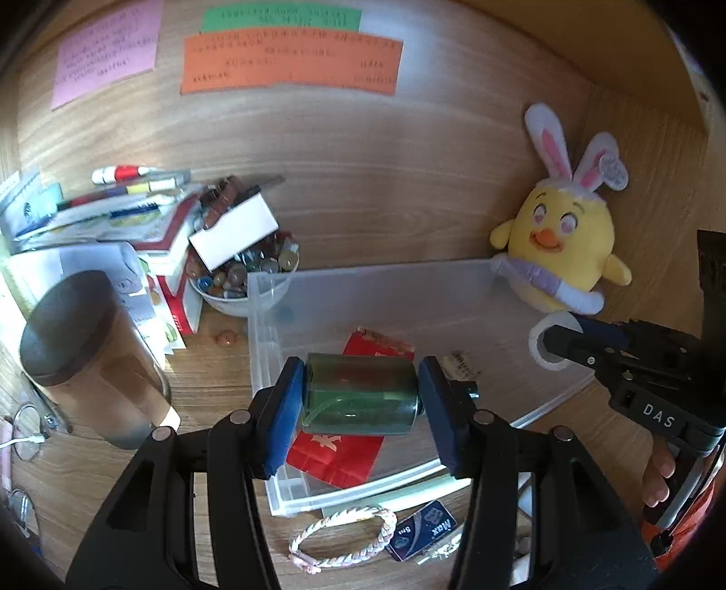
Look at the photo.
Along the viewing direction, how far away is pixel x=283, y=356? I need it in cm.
About 23.5 cm.
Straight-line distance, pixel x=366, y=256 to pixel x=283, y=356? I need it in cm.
About 17.3 cm.
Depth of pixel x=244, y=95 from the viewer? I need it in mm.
About 190 mm.
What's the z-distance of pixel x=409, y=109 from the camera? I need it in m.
About 0.242 m.
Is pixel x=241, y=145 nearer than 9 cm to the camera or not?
No.
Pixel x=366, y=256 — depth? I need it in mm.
About 351 mm.
